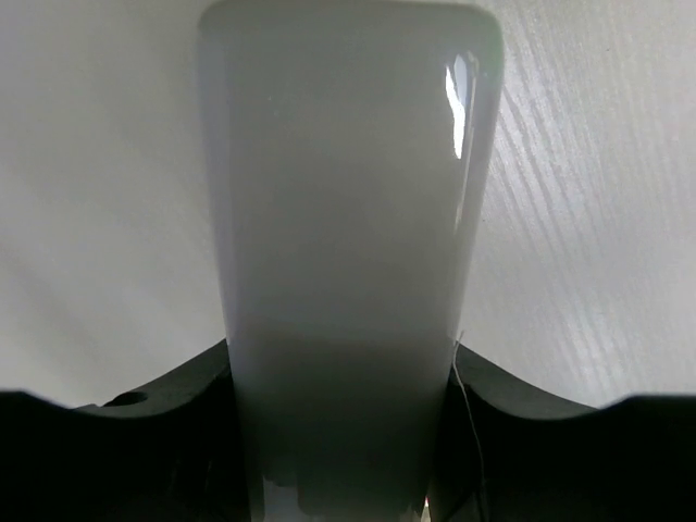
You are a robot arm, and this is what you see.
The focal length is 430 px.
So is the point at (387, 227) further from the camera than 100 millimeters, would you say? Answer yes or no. No.
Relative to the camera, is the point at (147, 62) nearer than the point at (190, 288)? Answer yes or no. Yes.
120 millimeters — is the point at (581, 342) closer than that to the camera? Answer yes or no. No.
